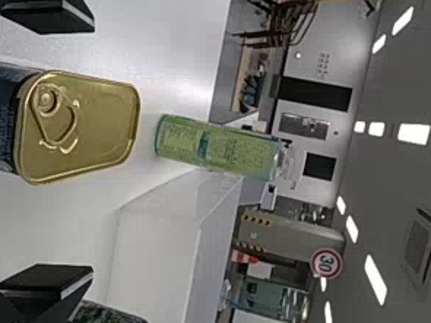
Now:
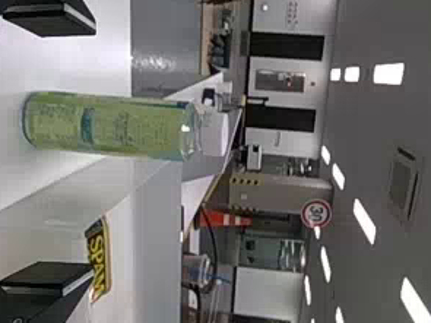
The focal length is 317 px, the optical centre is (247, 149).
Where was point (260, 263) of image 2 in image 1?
[260, 309]
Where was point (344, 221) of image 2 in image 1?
[353, 276]
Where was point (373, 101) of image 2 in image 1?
[395, 158]
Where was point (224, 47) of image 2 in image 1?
[256, 88]
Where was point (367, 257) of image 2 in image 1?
[375, 319]
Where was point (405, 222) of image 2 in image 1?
[419, 287]
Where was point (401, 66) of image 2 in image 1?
[427, 127]
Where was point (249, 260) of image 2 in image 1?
[248, 304]
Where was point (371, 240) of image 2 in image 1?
[381, 301]
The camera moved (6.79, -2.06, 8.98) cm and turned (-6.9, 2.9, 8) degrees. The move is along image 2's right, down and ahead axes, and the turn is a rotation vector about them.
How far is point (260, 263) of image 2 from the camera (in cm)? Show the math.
In image 1: (260, 309)
Lens distortion: small
With the camera's turn undone = (260, 309) rotated by (6.9, -2.9, -8) degrees = (262, 261)
Shift in x = 262 - 260 = 2 px, too small to triangulate
Depth ≈ 1137.3 cm
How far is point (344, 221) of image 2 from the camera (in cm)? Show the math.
In image 1: (353, 276)
Lens distortion: small
With the camera's turn undone = (353, 276) rotated by (6.9, -2.9, -8) degrees = (345, 218)
Shift in y = 218 - 221 = -3 px, too small to triangulate
Depth ≈ 683.3 cm
